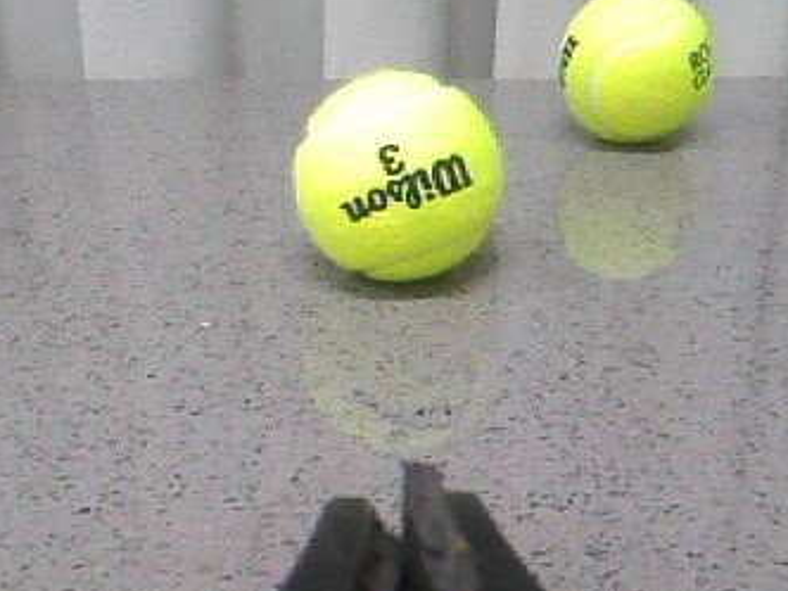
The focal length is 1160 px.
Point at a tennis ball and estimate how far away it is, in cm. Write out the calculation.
Pixel: (397, 164)
Edges: (398, 72), (398, 281)
Size in the image = 281 - 72 = 209 px
Real size ~ 6.7 cm
Distance from the camera = focal length * real size / size in the image = 1160 * 6.7 / 209 = 37.2 cm
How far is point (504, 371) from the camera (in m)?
0.331
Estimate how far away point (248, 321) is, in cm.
36.7
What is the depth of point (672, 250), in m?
0.411
